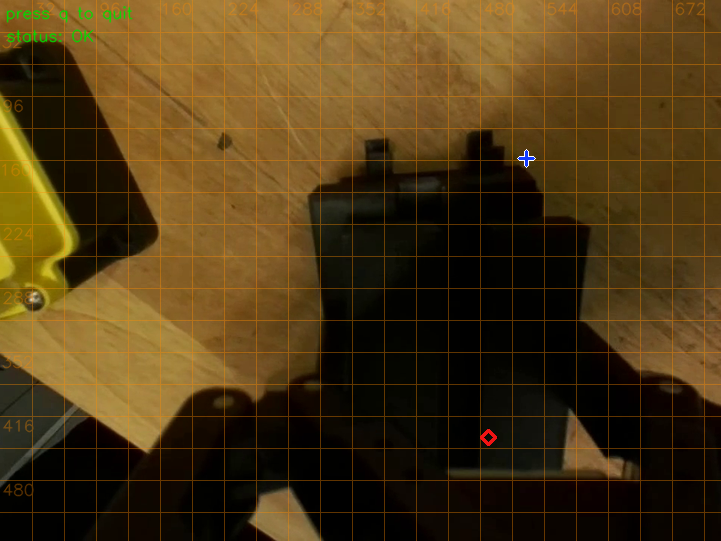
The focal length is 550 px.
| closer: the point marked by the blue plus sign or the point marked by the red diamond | point marked by the red diamond |
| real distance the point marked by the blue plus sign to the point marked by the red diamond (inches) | 4 |
